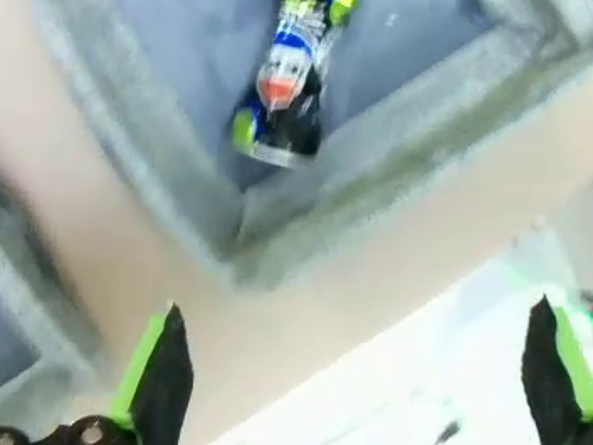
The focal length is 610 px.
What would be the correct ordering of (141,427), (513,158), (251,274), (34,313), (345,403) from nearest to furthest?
(141,427) < (34,313) < (251,274) < (513,158) < (345,403)

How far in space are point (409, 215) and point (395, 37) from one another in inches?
4.84

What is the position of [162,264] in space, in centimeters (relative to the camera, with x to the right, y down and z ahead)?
(-8.5, 2.7, 38.0)

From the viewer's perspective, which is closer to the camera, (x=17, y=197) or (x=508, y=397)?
(x=17, y=197)

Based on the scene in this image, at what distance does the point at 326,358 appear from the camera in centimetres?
42.8

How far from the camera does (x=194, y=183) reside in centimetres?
35.8

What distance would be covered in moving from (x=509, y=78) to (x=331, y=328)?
0.689 feet

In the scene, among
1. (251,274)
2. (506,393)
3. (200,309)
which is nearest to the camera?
(251,274)

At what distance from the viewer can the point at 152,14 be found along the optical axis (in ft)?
1.09

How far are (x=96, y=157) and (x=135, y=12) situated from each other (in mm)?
89

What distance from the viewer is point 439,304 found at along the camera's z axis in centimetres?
60.8

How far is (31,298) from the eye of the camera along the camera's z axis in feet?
0.94

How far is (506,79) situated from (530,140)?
7.5cm

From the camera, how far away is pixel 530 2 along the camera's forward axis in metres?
0.36

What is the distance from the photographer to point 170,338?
0.437ft

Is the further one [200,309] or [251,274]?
[200,309]

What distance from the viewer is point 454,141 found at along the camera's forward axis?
1.117 feet

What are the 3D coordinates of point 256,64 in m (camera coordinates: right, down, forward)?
(-0.025, -0.095, 0.358)

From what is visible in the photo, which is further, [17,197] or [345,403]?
[345,403]

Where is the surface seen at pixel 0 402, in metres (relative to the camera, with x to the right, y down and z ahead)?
(-0.198, 0.124, 0.366)

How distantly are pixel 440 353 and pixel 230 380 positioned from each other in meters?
0.28

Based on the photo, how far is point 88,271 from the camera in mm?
367

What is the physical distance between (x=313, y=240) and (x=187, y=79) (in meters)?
0.12
